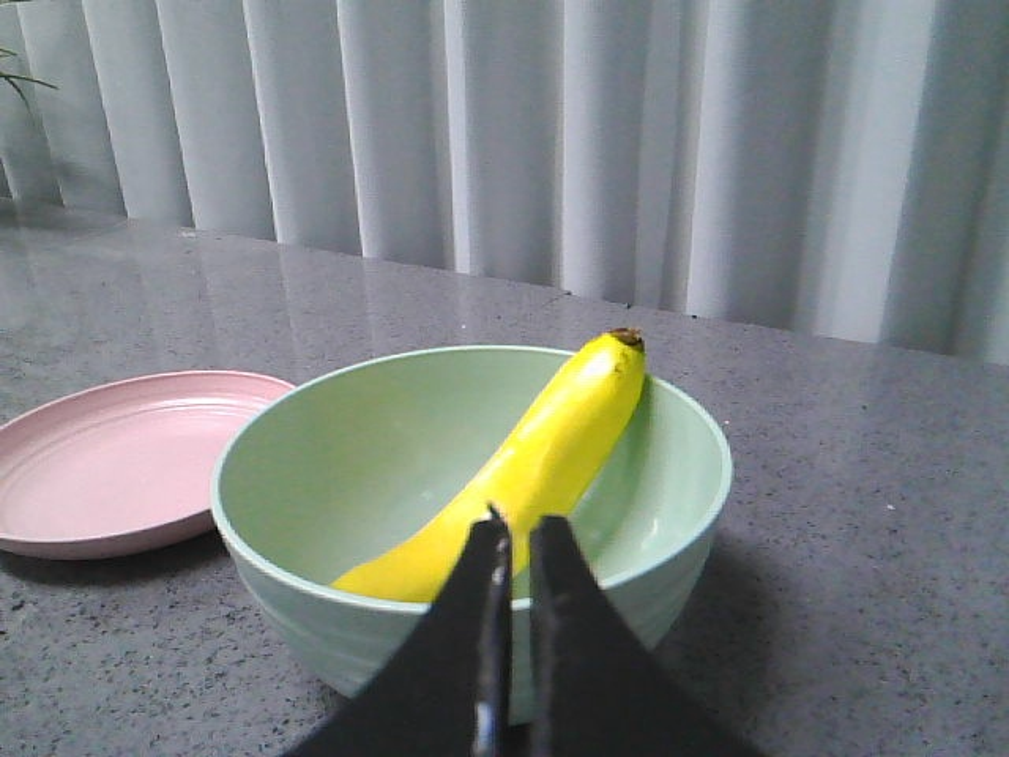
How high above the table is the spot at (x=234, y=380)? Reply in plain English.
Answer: The spot at (x=234, y=380) is 0.9 in above the table.
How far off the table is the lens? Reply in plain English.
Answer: The camera is 9.5 in above the table.
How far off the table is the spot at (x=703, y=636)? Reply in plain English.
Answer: Measured up from the table, the spot at (x=703, y=636) is at 0.0 in.
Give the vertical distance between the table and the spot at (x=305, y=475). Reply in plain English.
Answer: The spot at (x=305, y=475) is 2.6 in above the table.
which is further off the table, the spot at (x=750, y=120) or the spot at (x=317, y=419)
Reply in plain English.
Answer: The one that's higher is the spot at (x=750, y=120).
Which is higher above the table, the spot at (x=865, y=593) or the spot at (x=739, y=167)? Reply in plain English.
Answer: The one that's higher is the spot at (x=739, y=167).
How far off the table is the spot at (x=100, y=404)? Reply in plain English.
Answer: The spot at (x=100, y=404) is 0.7 in above the table.
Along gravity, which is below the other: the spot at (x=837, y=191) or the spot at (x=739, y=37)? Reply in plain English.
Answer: The one that's lower is the spot at (x=837, y=191).
